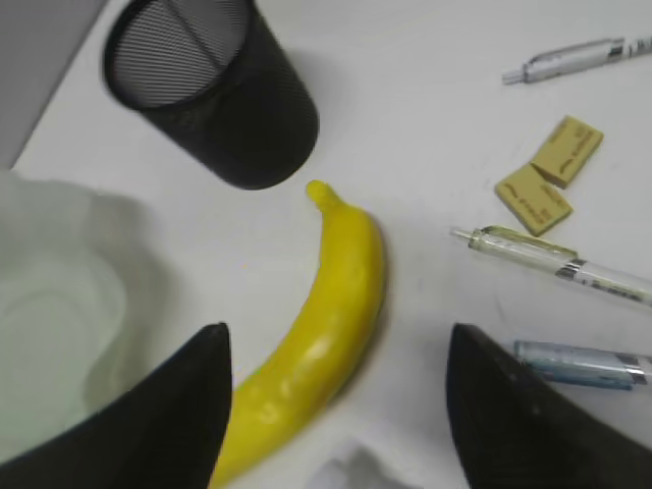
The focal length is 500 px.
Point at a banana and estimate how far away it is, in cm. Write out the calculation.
Location: (326, 326)
Edges: (271, 454), (359, 208)
Size in pixels = sqrt((359 - 271)**2 + (454 - 208)**2) = 261 px
Actual size ~ 13.3 cm
Depth = focal length * actual size / size in pixels = 500 * 13.3 / 261 = 25.5 cm
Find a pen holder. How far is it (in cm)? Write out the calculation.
Location: (219, 97)
Edges: (173, 140), (264, 19)
Size in pixels = sqrt((264 - 173)**2 + (140 - 19)**2) = 151 px
Actual size ~ 7.6 cm
Depth = focal length * actual size / size in pixels = 500 * 7.6 / 151 = 25.2 cm
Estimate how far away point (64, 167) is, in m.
0.379
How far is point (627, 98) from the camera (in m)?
0.270
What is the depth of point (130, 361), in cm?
30.5
